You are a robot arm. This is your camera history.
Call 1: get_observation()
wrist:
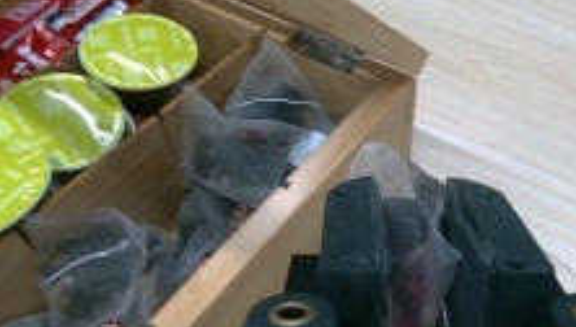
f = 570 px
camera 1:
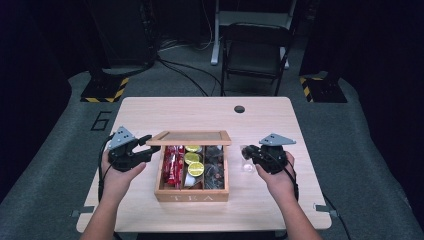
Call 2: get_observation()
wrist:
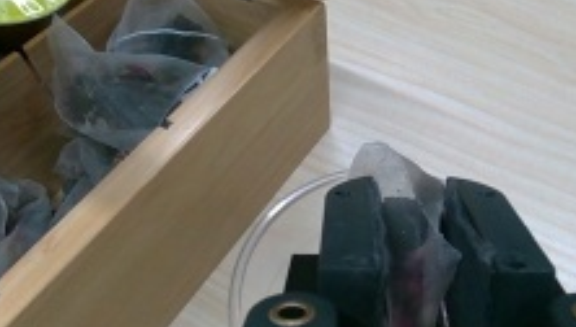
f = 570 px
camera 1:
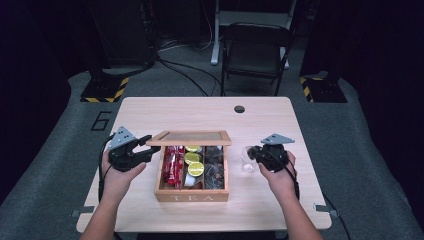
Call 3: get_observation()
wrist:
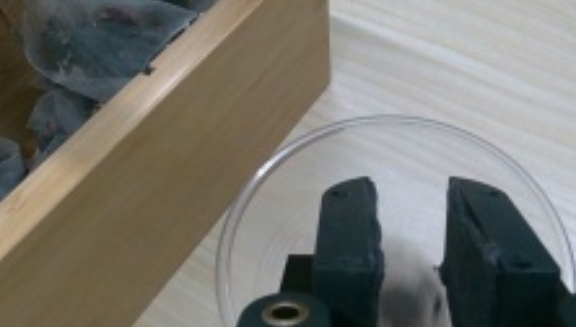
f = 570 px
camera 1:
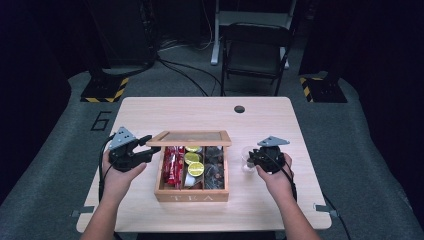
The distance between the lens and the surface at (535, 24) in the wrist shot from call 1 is 15.1 inches.
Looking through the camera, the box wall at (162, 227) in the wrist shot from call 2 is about 7.6 inches away.
